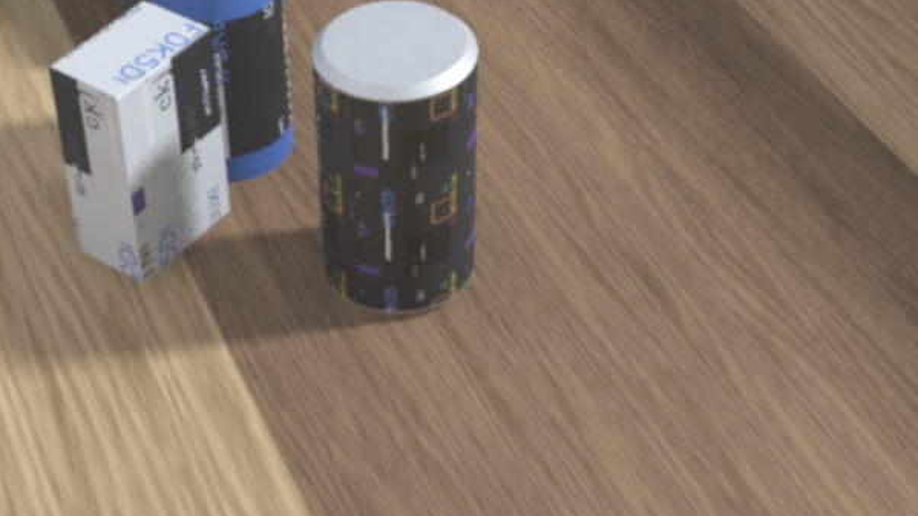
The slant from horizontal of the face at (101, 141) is 90°.
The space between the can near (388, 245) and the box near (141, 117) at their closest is 5.4 centimetres.
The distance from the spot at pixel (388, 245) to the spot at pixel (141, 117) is 11.5 centimetres.
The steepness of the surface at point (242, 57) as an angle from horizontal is 90°.
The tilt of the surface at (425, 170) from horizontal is 90°.
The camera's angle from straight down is 48°.
